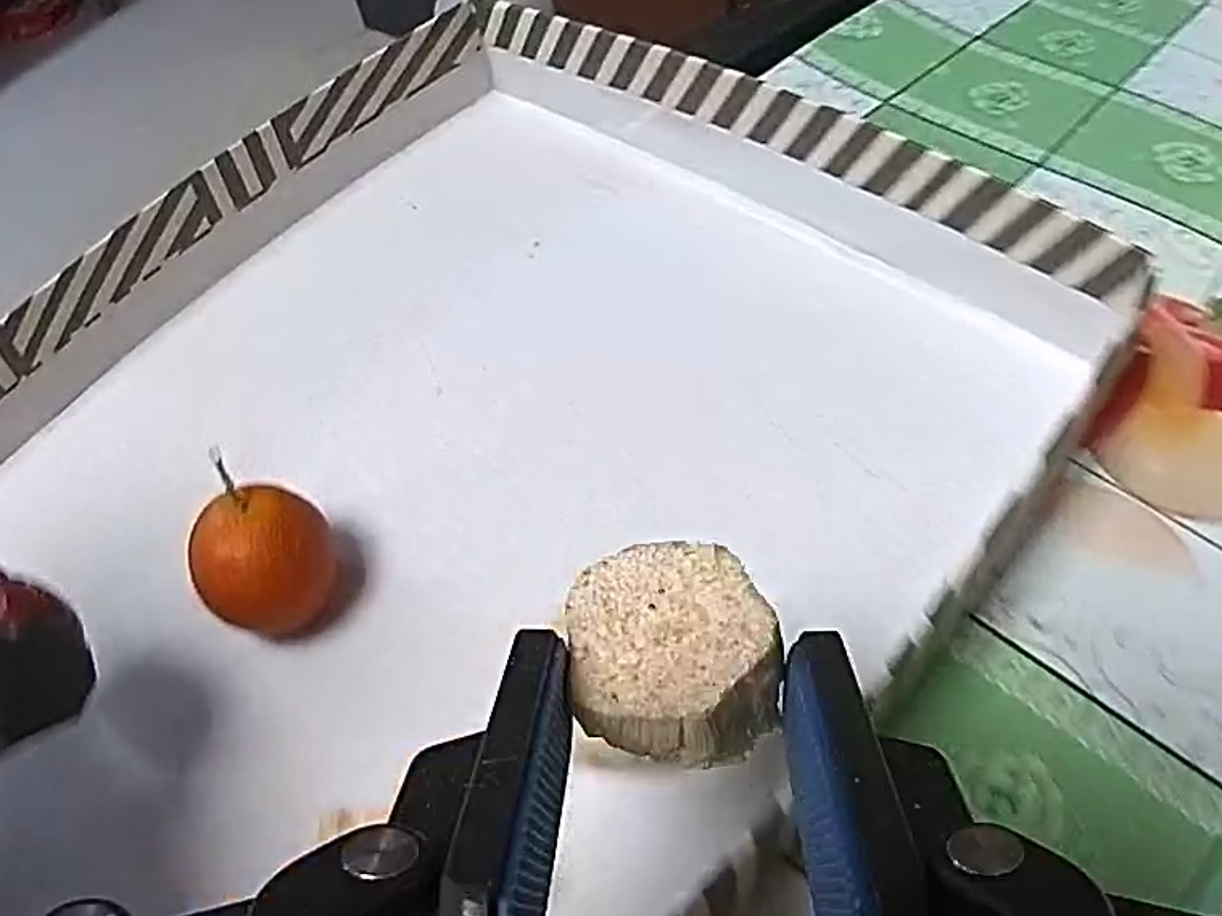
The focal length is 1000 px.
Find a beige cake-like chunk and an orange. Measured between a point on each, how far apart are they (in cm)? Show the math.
Beige cake-like chunk: at (672, 638), depth: about 11.7 cm
Orange: at (261, 551), depth: about 18.4 cm
Gap across the image: about 8.0 cm
Depth gap = 18.4 - 11.7 = 6.7 cm
Straight-line distance = sqrt(gap across the image^2 + depth gap^2) = sqrt(8.0^2 + 6.7^2) = 10.4 cm
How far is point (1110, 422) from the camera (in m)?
0.215
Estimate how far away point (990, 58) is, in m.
0.329
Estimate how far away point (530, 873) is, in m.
0.087
